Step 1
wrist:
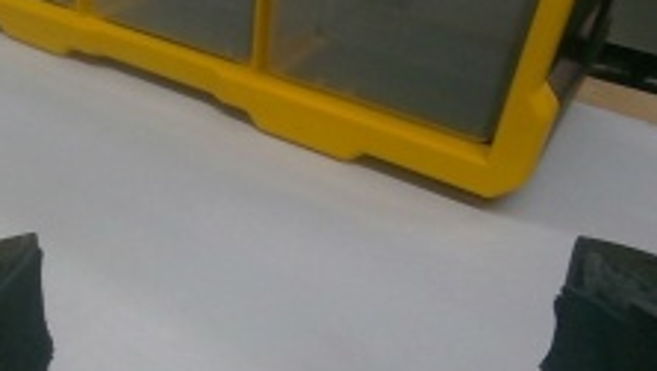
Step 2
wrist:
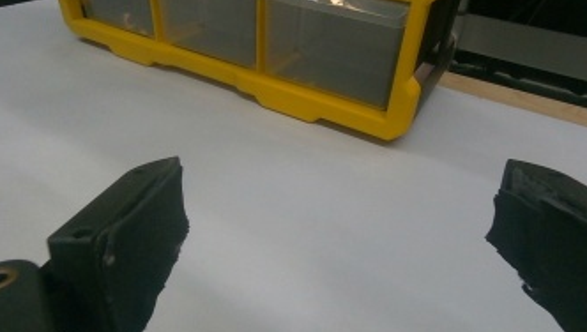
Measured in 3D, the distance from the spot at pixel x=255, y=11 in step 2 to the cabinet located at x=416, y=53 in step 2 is 5.2 inches.
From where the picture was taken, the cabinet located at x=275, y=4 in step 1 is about 11.9 inches away.
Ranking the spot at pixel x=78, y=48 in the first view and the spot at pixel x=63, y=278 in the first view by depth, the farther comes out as the spot at pixel x=78, y=48 in the first view.
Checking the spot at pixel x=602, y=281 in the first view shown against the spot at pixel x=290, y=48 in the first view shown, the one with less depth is the spot at pixel x=602, y=281 in the first view shown.
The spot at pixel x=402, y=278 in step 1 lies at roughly 9.6 inches from the camera.
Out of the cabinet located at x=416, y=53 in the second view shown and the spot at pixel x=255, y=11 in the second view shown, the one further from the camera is the spot at pixel x=255, y=11 in the second view shown.
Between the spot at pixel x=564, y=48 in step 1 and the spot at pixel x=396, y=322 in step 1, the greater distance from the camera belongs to the spot at pixel x=564, y=48 in step 1.
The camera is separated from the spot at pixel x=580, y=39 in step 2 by 56.4 inches.
